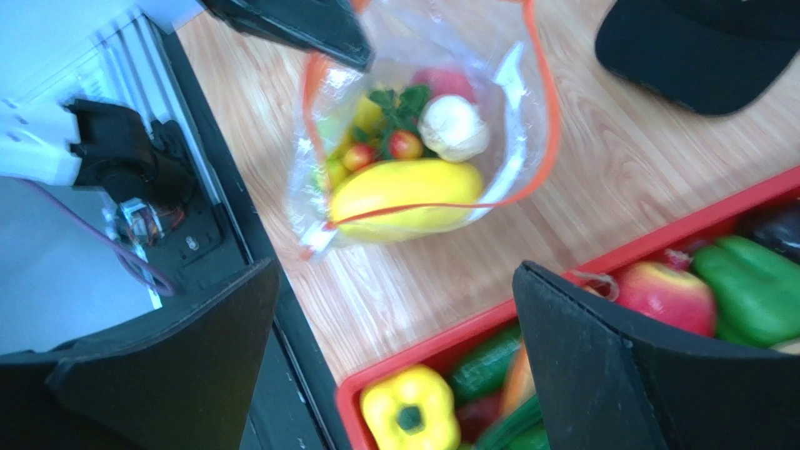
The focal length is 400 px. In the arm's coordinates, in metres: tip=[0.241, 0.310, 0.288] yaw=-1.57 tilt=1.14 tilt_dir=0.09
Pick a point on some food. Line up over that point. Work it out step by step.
Food: pixel (407, 402)
Going straight down, the gripper lands at: (451, 306)
Error right in the picture ≈ -0.030 m
Error up in the picture ≈ -0.076 m
Picture right, in the arm's axes = (cos(yaw), sin(yaw)) = (cos(-1.57), sin(-1.57)) = (0.001, -1.000)
Picture up, in the arm's axes = (-sin(yaw), cos(yaw)) = (1.000, 0.001)
Move = error right * picture right + error up * picture up = -0.030 * (0.001, -1.000) + (-0.076) * (1.000, 0.001) = (-0.076, 0.030) m
Goal = tip + move = (0.241, 0.310) + (-0.076, 0.030) = (0.165, 0.340) m
Length of the move = sqrt((-0.076)^2 + 0.030^2) = 0.082 m
Lined up already (within 0.02 m)? 0.082 >= 0.02, so no
